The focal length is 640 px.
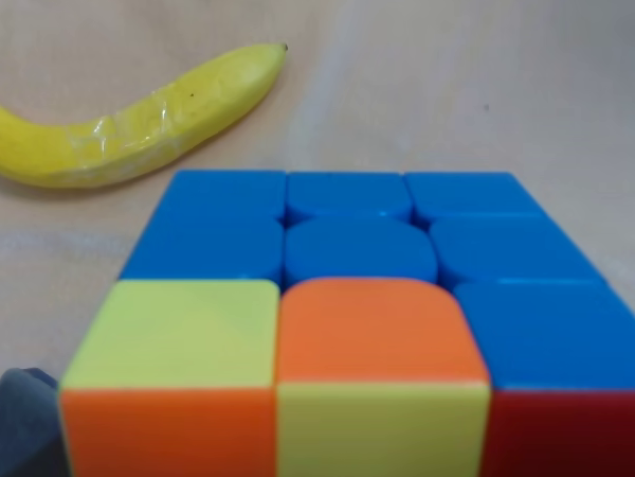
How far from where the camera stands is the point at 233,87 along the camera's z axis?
1.117 ft

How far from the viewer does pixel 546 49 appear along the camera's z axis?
1.120ft

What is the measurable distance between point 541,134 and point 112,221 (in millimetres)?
239

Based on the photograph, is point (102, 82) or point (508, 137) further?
point (102, 82)

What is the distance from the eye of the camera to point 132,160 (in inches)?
13.65

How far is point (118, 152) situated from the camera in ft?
1.121

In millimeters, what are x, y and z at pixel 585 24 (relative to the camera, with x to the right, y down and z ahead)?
(140, -112, 340)

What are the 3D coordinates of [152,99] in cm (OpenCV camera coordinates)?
(-8.7, -7.4, 34.3)

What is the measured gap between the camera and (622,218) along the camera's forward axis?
325 mm

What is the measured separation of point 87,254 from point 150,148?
74 millimetres

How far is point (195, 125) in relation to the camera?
1.123ft

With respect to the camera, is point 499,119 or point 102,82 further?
point 102,82

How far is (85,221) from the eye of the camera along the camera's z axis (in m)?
0.371

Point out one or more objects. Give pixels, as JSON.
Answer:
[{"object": "puzzle cube", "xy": [352, 329]}]

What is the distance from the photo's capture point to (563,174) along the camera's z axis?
332 mm

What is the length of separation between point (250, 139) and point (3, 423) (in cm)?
19.6

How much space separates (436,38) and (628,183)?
0.125 m
